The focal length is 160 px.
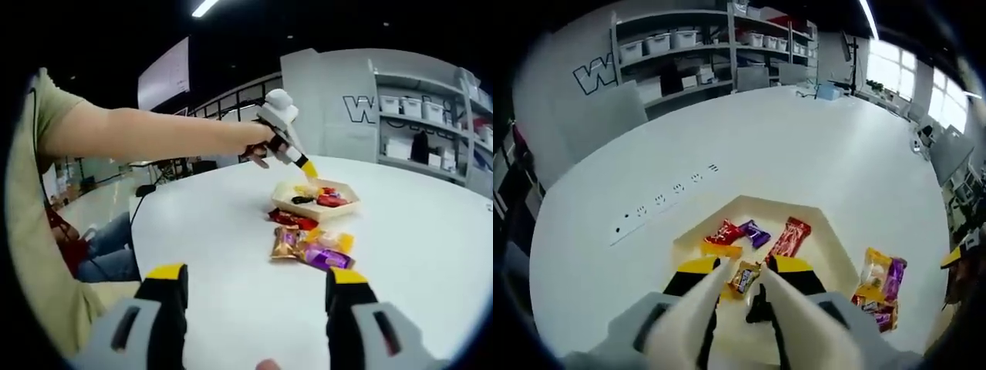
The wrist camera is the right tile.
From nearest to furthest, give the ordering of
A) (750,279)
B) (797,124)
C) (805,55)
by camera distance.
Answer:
(750,279)
(797,124)
(805,55)

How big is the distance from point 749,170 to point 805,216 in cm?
15.0

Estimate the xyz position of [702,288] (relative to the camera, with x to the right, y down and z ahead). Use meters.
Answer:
(-0.019, 0.049, 0.064)

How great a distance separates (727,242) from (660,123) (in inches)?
24.46

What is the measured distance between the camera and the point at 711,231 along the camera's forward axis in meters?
0.201

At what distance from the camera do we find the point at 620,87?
0.531m

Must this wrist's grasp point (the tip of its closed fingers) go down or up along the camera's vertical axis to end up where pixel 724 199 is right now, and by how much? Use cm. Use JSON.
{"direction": "up", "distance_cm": 2.7}

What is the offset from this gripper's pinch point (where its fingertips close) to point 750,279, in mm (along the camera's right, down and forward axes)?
(11, 51, 32)

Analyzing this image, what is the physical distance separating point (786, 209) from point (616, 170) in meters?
0.452

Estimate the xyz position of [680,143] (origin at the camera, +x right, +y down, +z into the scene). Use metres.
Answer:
(-0.175, -0.118, 0.425)

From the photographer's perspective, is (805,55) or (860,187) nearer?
(860,187)

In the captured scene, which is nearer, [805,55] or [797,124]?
[797,124]

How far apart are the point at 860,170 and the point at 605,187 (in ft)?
2.052

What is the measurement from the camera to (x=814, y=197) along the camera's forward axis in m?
0.255

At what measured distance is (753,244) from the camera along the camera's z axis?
189mm

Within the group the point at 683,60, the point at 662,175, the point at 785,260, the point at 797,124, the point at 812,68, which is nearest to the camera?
the point at 785,260

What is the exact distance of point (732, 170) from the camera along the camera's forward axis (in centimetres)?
31.9

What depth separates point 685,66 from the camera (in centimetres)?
167.6

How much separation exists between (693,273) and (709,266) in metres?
0.013

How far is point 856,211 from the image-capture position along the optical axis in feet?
0.736

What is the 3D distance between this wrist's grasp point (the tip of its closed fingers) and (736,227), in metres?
0.081

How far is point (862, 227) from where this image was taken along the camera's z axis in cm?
20.0

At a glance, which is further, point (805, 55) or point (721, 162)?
point (805, 55)

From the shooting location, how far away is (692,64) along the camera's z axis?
5.674 ft

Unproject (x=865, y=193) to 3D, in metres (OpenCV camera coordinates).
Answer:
(0.238, 0.016, 0.251)

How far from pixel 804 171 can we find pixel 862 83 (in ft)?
11.323

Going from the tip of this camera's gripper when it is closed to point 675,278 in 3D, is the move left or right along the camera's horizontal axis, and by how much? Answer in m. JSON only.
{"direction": "left", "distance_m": 0.034}
